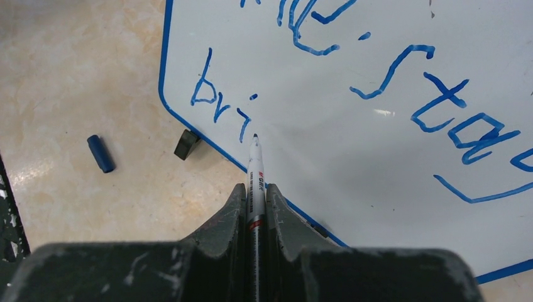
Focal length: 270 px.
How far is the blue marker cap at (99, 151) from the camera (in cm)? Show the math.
Real span ≈ 4.4 cm
Edge pixels: (92, 135), (110, 172)
Apparent span = √((110 − 92)² + (172 − 135)²) = 41 px
Depth = focal length × real span / apparent span = 270 × 4.4 / 41 = 29.0 cm
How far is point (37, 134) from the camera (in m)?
0.300
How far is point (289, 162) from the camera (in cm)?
22.3
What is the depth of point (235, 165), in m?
0.283
